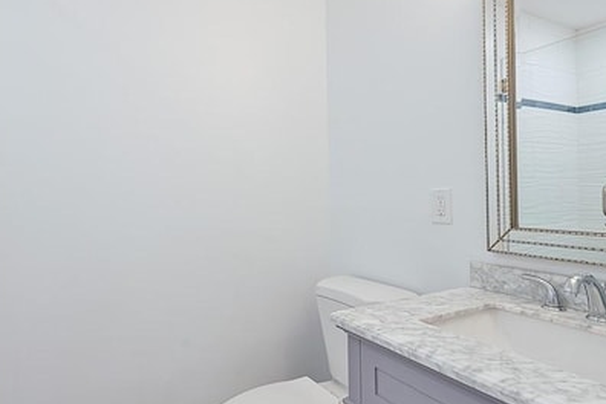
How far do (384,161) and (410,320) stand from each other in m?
0.82

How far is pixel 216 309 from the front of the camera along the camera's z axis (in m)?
1.70

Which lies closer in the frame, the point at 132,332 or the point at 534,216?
the point at 534,216

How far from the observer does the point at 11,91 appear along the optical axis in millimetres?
1294

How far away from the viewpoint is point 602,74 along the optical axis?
105 cm

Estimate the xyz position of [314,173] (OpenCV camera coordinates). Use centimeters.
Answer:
(5, -14, 197)

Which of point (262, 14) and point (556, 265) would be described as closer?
point (556, 265)

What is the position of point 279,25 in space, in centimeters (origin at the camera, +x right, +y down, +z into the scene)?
(-11, -80, 187)

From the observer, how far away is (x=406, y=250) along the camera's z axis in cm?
158

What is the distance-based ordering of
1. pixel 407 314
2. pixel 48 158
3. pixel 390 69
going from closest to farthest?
1. pixel 407 314
2. pixel 48 158
3. pixel 390 69

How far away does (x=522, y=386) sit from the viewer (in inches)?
25.9

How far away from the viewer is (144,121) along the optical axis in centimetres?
154

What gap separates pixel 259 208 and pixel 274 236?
0.15 metres

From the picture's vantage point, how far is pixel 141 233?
1.54m

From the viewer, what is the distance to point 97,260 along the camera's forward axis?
1451mm

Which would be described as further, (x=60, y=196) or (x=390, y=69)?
(x=390, y=69)

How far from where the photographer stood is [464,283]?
4.52 ft

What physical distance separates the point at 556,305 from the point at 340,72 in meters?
1.28

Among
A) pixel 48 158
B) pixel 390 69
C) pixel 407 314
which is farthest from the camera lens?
pixel 390 69

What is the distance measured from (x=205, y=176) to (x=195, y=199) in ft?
0.34

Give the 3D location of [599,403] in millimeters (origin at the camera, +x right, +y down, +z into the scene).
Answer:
(411, 280, 608)

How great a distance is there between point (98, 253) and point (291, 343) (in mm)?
930

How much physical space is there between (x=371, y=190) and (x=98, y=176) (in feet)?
3.47
